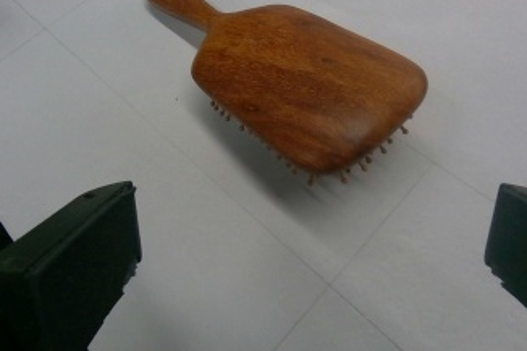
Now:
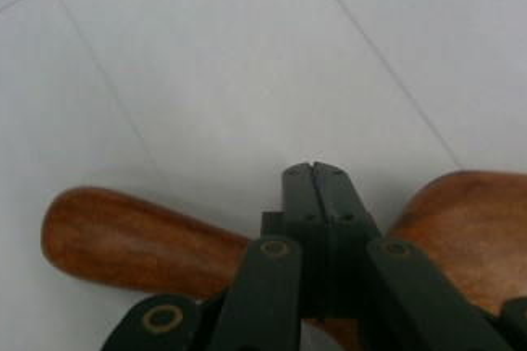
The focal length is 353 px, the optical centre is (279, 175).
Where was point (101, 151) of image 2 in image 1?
[76, 85]
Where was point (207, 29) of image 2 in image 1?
[123, 26]
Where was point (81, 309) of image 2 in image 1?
[72, 151]
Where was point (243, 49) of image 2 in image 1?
[141, 29]
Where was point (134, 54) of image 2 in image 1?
[89, 44]
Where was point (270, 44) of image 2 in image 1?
[154, 24]
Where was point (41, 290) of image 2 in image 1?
[50, 149]
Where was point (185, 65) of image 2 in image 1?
[114, 42]
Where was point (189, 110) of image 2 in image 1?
[119, 58]
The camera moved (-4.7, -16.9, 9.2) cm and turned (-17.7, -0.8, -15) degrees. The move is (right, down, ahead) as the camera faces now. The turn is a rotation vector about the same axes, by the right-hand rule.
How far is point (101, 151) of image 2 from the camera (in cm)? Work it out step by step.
Match in image 1: (76, 85)
Lens distortion: small
With the camera's turn undone = (76, 85) rotated by (17.7, 0.8, 15) degrees = (99, -104)
Shift in y = -104 - 151 = -255 px
Pixels from centre = -104 - 175 = -279 px
Depth = (focal length · move down - pixels from centre · move ahead) / shift = (353 · (-16.9) - (-279) · 9.2) / (-255) = (-5965.7 - (-2566.8)) / (-255) = -3398.9 / (-255) = 13.3 cm
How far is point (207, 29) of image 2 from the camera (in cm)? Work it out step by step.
Match in image 1: (123, 26)
Lens distortion: small
With the camera's turn undone = (123, 26) rotated by (17.7, 0.8, 15) degrees = (163, -172)
Shift in y = -172 - 29 = -201 px
Pixels from centre = -172 - 175 = -347 px
Depth = (focal length · move down - pixels from centre · move ahead) / shift = (353 · (-16.9) - (-347) · 9.2) / (-201) = (-5965.7 - (-3192.4)) / (-201) = -2773.3 / (-201) = 13.8 cm
